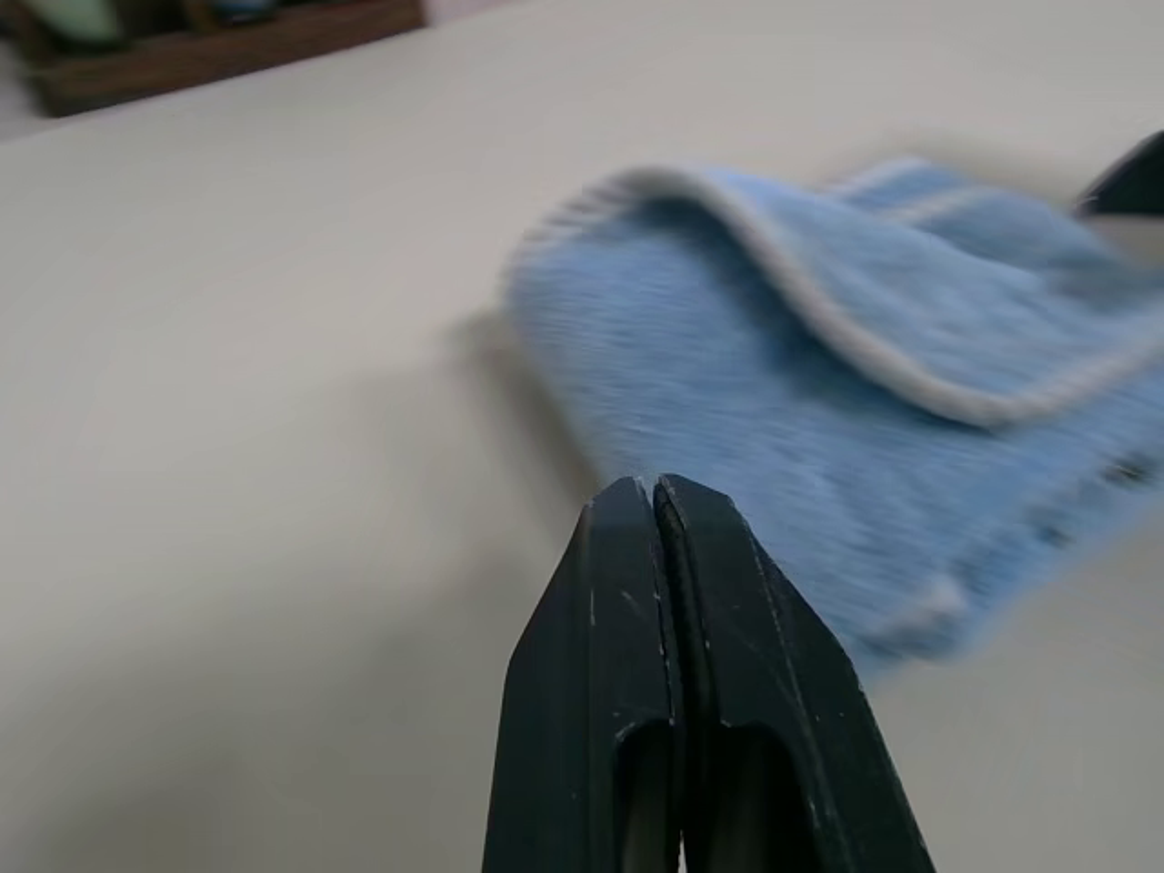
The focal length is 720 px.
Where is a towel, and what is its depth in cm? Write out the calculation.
Position in the image: (903, 359)
Edge pixels: (616, 176), (1101, 540)
Span in the image = sqrt((1101 - 616)^2 + (540 - 176)^2) = 606 px
Actual span ≈ 14.0 cm
Depth = focal length * actual span / span in the image = 720 * 14.0 / 606 = 16.6 cm
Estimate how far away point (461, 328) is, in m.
0.22
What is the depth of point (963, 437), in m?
0.15
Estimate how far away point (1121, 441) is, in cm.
15.7
